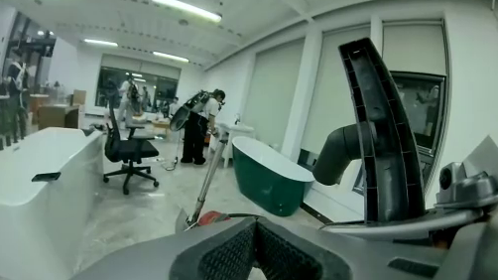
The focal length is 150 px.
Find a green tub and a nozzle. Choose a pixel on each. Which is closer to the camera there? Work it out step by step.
Green tub: at (272, 174), depth ≈ 152.5 cm
Nozzle: at (382, 140), depth ≈ 11.8 cm
Compare the depths: 11.8 < 152.5
Answer: nozzle
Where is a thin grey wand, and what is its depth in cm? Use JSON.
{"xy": [204, 185], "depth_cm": 65.4}
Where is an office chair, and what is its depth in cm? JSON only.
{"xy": [128, 155], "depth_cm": 126.3}
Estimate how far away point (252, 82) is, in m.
3.265
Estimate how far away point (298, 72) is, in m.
2.274
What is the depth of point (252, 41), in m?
2.924
